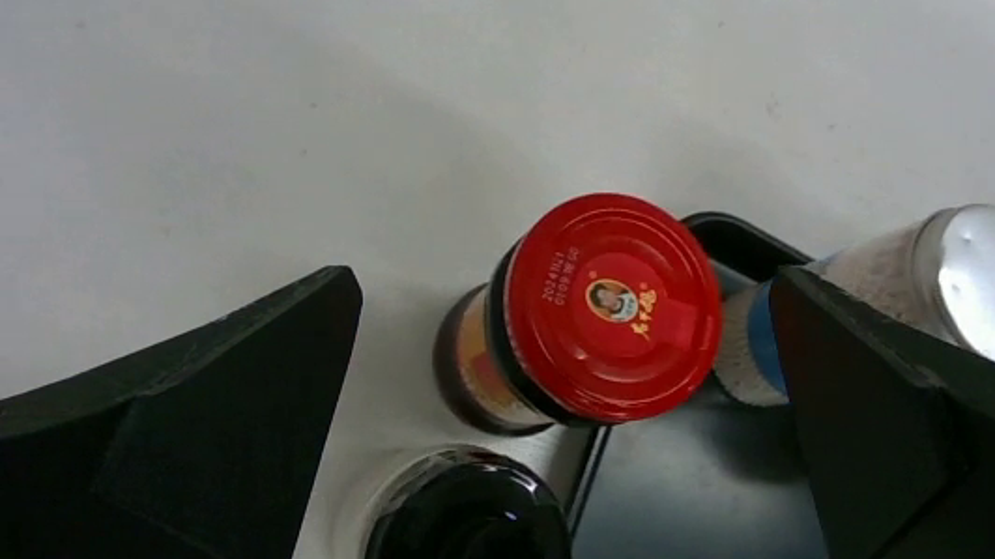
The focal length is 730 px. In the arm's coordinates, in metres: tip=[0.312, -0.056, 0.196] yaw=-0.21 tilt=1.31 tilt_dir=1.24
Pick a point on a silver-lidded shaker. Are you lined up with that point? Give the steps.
Silver-lidded shaker: at (966, 275)
Spot straight below the gripper: (400, 401)
Gap right in the picture ≈ 0.153 m
Gap up in the picture ≈ 0.029 m
Picture right, in the arm's axes = (cos(yaw), sin(yaw)) = (cos(-0.21), sin(-0.21)) = (0.978, -0.208)
Picture up, in the arm's axes = (-sin(yaw), cos(yaw)) = (0.208, 0.978)
Move = gap right · picture right + gap up · picture up = 0.153 · (0.978, -0.208) + 0.029 · (0.208, 0.978) = (0.156, -0.003) m
Target = tip + move = (0.312, -0.056) + (0.156, -0.003) = (0.468, -0.059) m
Distance to move = √(0.156² + (-0.003)²) = 0.156 m
Lined up (within 0.02 m)? 0.156 ≥ 0.02, so no
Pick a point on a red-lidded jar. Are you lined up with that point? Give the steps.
Red-lidded jar: at (591, 324)
Spot straight below the gripper: (400, 401)
Gap right in the picture ≈ 0.028 m
Gap up in the picture ≈ 0.005 m
Picture right, in the arm's axes = (cos(yaw), sin(yaw)) = (cos(-0.21), sin(-0.21)) = (0.978, -0.208)
Picture up, in the arm's axes = (-sin(yaw), cos(yaw)) = (0.208, 0.978)
Move = gap right · picture right + gap up · picture up = 0.028 · (0.978, -0.208) + 0.005 · (0.208, 0.978) = (0.028, -0.001) m
Target = tip + move = (0.312, -0.056) + (0.028, -0.001) = (0.340, -0.057) m
Distance to move = √(0.028² + (-0.001)²) = 0.028 m
Lined up (within 0.02 m)? 0.028 ≥ 0.02, so no
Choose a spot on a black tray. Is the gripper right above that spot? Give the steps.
Black tray: at (696, 539)
Spot straight below the gripper: (400, 401)
Gap right in the picture ≈ 0.137 m
Gap up in the picture ≈ -0.055 m
Picture right, in the arm's axes = (cos(yaw), sin(yaw)) = (cos(-0.21), sin(-0.21)) = (0.978, -0.208)
Picture up, in the arm's axes = (-sin(yaw), cos(yaw)) = (0.208, 0.978)
Move = gap right · picture right + gap up · picture up = 0.137 · (0.978, -0.208) + (-0.055) · (0.208, 0.978) = (0.123, -0.082) m
Target = tip + move = (0.312, -0.056) + (0.123, -0.082) = (0.435, -0.138) m
Distance to move = √(0.123² + (-0.082)²) = 0.148 m
Lined up (within 0.02 m)? 0.148 ≥ 0.02, so no
